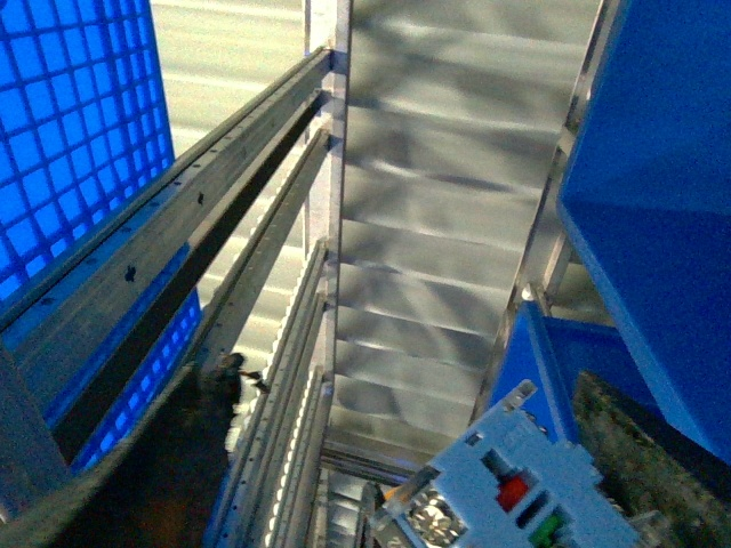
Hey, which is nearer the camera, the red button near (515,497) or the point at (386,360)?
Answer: red button near (515,497)
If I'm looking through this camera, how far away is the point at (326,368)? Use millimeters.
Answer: 1135
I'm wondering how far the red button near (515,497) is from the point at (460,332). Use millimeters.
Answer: 1012
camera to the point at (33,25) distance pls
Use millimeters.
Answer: 214
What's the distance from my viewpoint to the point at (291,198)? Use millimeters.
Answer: 660
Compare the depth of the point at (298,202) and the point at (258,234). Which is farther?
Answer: point at (298,202)
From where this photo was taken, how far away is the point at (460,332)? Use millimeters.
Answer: 1068
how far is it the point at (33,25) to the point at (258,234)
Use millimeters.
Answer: 369
